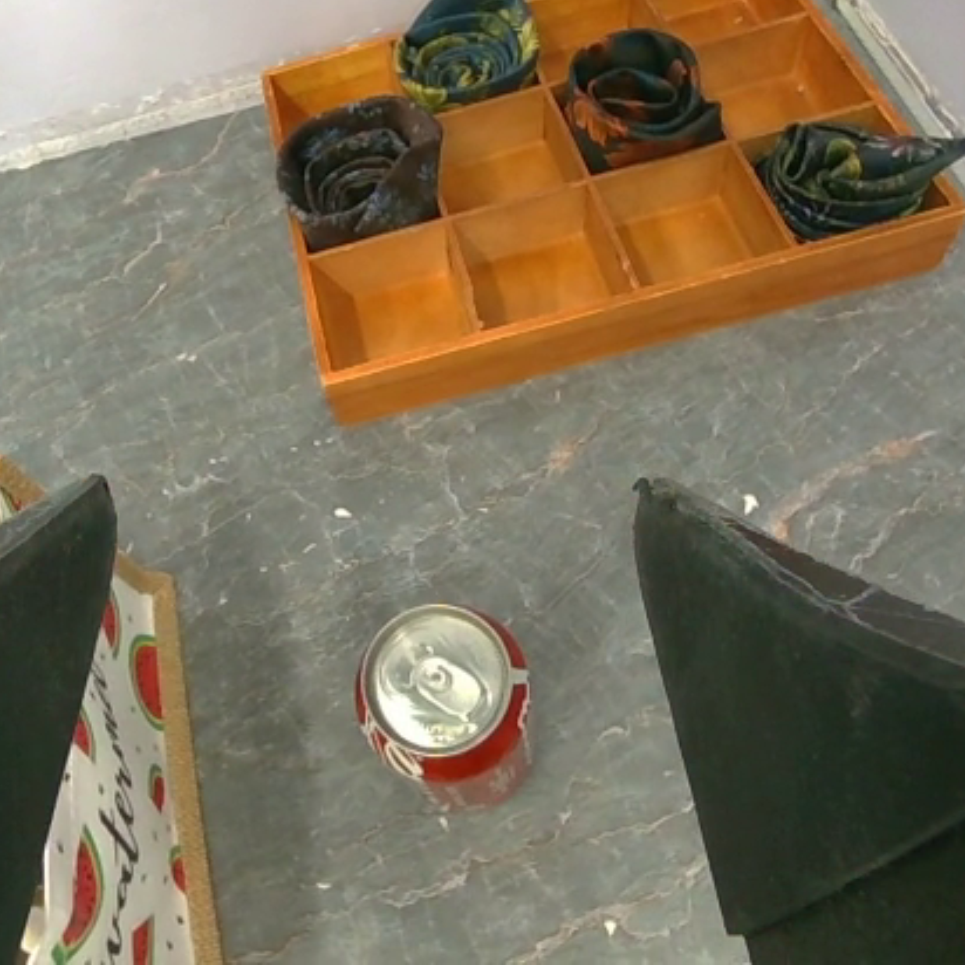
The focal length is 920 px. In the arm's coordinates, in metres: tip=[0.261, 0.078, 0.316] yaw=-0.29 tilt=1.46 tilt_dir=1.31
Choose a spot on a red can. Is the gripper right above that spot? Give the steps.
Red can: at (441, 682)
Going straight down, the gripper lands at: (486, 759)
Error right in the picture ≈ -0.013 m
Error up in the picture ≈ 0.024 m
Picture right, in the arm's axes = (cos(yaw), sin(yaw)) = (cos(-0.29), sin(-0.29)) = (0.958, -0.286)
Picture up, in the arm's axes = (-sin(yaw), cos(yaw)) = (0.286, 0.958)
Move = error right * picture right + error up * picture up = -0.013 * (0.958, -0.286) + 0.024 * (0.286, 0.958) = (-0.006, 0.027) m
New position = tip + move = (0.261, 0.078) + (-0.006, 0.027) = (0.255, 0.105) m
Length of the move = sqrt((-0.006)^2 + 0.027^2) = 0.028 m
Lined up (within 0.02 m)? 0.028 >= 0.02, so no
